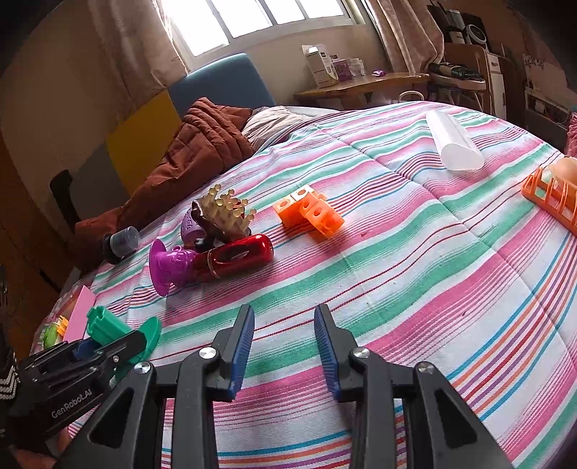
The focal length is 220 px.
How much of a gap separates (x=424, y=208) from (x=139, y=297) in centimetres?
30.6

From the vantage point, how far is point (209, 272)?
17.8cm

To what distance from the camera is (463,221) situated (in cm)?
12.4

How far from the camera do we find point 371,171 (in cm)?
21.3

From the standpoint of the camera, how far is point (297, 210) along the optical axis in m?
0.193

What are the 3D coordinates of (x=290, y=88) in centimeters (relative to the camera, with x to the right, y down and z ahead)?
(4.0, -91.3, 99.3)

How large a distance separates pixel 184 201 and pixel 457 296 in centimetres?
42.0

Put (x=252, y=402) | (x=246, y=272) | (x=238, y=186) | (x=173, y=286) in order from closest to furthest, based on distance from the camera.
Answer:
1. (x=252, y=402)
2. (x=246, y=272)
3. (x=173, y=286)
4. (x=238, y=186)

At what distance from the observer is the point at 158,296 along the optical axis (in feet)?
0.683

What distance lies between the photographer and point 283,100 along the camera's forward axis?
1019 mm

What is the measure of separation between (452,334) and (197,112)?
2.097ft

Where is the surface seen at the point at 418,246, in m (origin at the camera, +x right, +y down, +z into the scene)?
(0.090, -0.004, 0.129)

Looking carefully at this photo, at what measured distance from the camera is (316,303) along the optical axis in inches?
5.31

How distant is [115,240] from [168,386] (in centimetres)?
34.8

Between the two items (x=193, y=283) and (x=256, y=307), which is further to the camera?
(x=193, y=283)

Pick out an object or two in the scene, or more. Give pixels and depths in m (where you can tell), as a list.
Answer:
- clear tube [454,144]
- green toy [108,325]: 0.137 m
- orange rack [552,195]

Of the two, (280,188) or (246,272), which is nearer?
(246,272)

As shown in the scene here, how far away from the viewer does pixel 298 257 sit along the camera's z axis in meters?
0.172
